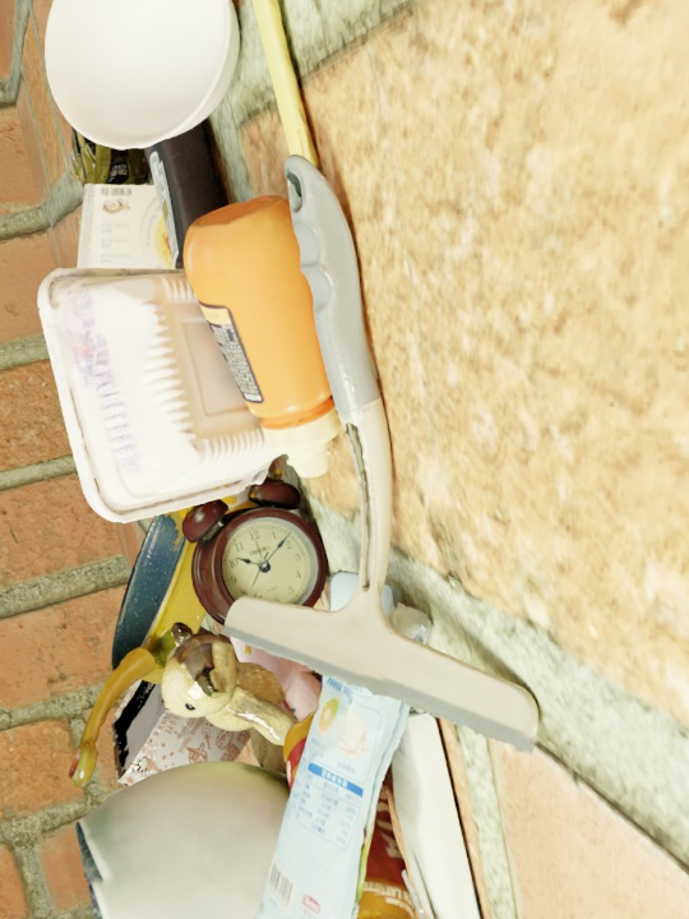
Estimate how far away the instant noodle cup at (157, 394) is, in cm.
64.9
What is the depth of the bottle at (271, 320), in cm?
61.0
